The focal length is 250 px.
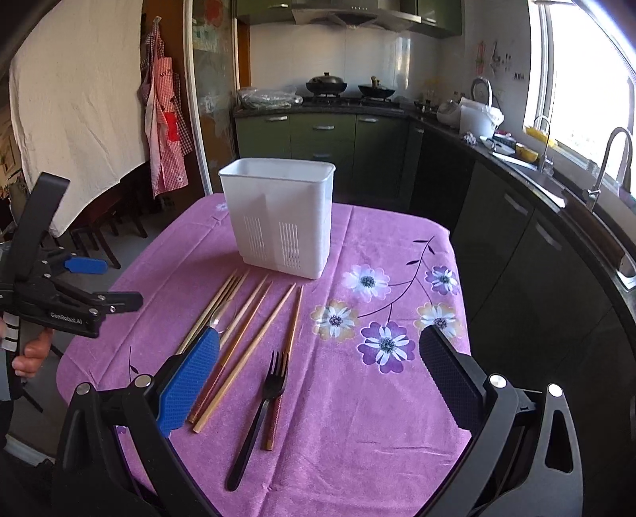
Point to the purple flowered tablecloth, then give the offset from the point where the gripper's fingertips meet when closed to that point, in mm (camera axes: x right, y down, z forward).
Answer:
(357,417), offset (43, 126, 87)

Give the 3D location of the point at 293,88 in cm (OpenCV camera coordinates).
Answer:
(-20.2, -154.8, 176.9)

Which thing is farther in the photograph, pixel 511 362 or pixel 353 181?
pixel 353 181

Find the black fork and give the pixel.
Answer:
[260,409]

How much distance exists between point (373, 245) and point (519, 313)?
2.095 ft

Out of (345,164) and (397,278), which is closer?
(397,278)

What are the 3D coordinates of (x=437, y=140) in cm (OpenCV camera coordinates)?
(68.5, -68.7, 113.5)

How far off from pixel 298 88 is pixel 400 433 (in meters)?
2.344

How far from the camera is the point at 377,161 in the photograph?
1741 millimetres

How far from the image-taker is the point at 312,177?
1.002 feet

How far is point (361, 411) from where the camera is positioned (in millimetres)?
222

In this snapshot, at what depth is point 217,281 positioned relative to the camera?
362 millimetres

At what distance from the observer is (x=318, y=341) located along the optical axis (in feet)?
0.948

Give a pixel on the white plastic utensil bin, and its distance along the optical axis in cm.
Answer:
[278,214], 29.9 cm

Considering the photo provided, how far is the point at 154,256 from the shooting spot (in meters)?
0.411

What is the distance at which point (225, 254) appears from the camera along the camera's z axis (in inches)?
16.19

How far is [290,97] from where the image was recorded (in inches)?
60.61

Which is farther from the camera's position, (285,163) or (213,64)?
(213,64)

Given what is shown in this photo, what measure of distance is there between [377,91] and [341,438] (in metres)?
2.030

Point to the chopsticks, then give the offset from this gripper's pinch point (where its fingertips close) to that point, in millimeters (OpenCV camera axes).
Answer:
(238,341), offset (-98, 62, 156)

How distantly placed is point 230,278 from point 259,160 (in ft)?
0.601
